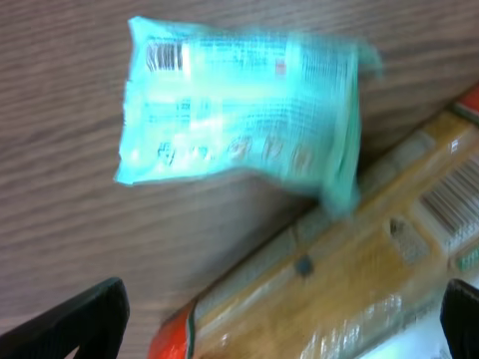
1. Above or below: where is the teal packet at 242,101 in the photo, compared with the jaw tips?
above
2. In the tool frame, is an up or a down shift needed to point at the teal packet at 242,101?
up
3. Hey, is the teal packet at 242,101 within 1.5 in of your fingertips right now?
nope
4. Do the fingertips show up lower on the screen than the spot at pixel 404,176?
yep
